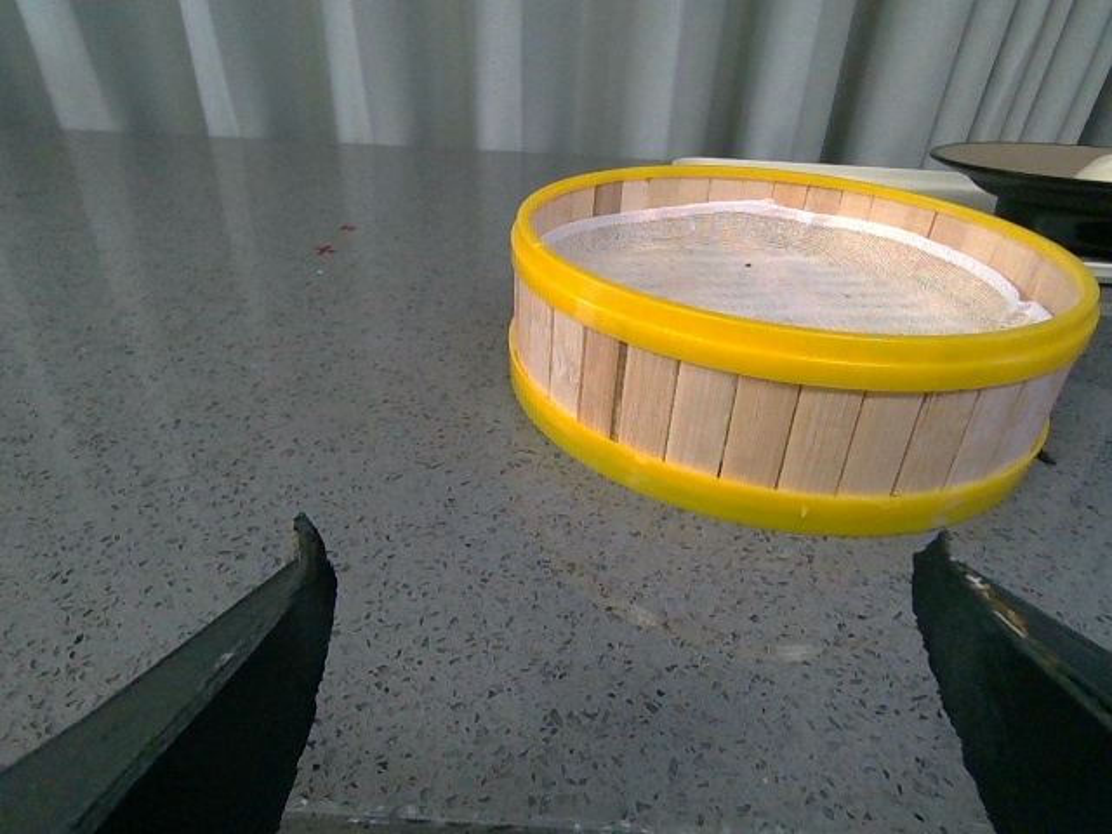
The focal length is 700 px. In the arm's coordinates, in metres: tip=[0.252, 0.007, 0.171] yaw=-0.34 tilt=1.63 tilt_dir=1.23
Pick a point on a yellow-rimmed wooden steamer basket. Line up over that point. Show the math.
Yellow-rimmed wooden steamer basket: pixel (767, 424)
Spot straight below the gripper: below the image
Error right in the image ≈ 0.053 m
Error up in the image ≈ 0.098 m
Image right, in the arm's axes = (cos(yaw), sin(yaw)) = (cos(-0.34), sin(-0.34)) = (0.943, -0.333)
Image up, in the arm's axes = (-sin(yaw), cos(yaw)) = (0.333, 0.943)
Move = error right × image right + error up × image up = 0.053 × (0.943, -0.333) + 0.098 × (0.333, 0.943) = (0.083, 0.075) m
New position = tip + move = (0.252, 0.007) + (0.083, 0.075) = (0.335, 0.082) m
Distance to move = √(0.083² + 0.075²) = 0.112 m
Lined up already (within 0.02 m)? 0.112 ≥ 0.02, so no
